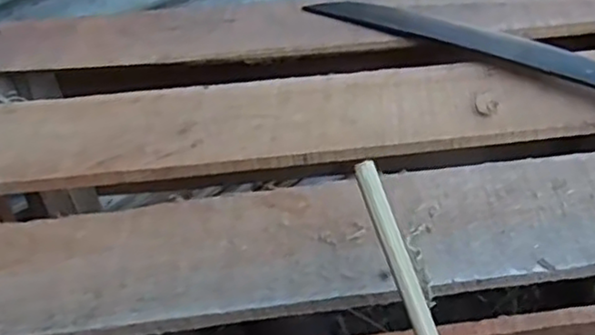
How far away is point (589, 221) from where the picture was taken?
0.339 meters

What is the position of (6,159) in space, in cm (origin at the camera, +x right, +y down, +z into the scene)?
(-17.7, -0.6, 46.8)

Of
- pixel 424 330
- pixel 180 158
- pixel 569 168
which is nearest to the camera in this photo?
pixel 424 330

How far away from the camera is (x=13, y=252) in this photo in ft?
1.301

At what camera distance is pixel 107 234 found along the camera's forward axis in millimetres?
395

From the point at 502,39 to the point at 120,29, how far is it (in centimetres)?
30.9

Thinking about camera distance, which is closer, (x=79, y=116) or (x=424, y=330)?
(x=424, y=330)

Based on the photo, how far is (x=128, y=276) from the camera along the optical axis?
367mm

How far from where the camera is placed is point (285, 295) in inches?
13.38

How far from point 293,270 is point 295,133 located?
0.405 feet

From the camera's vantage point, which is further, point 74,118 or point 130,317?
point 74,118

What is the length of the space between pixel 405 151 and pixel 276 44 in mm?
155

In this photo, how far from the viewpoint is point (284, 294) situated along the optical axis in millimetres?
340

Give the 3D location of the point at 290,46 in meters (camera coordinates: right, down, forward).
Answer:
(-0.004, -0.093, 0.525)

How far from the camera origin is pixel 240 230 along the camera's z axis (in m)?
0.381

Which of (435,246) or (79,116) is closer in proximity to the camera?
(435,246)

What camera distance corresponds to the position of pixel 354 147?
429mm

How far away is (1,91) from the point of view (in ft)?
1.876

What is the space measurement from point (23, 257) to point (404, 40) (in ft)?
0.952

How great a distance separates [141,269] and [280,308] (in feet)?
0.258

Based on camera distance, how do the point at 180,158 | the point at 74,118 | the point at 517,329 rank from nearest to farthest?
1. the point at 517,329
2. the point at 180,158
3. the point at 74,118

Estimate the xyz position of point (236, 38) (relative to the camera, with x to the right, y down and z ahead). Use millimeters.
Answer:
(-45, -101, 539)
